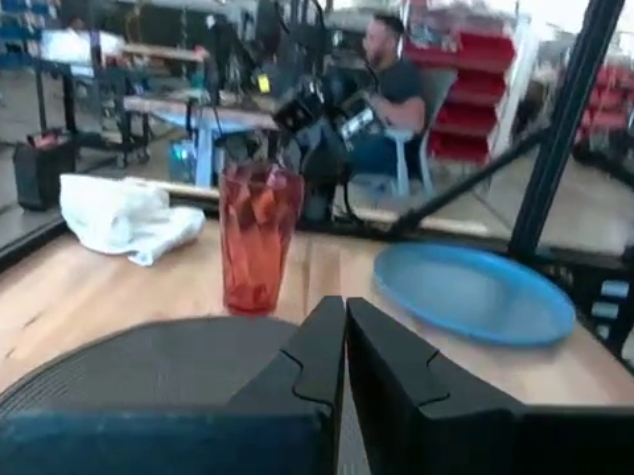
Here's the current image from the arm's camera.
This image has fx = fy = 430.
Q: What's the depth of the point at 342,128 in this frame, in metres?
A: It's 0.549 m away.
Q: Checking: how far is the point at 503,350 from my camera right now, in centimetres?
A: Roughly 49.9 cm from the viewpoint.
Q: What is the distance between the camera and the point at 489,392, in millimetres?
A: Its depth is about 62 mm.
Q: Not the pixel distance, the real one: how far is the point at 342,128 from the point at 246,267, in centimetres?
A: Looks like 21.9 cm.
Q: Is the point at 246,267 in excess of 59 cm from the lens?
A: Nope
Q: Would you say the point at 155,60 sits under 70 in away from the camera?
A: Nope
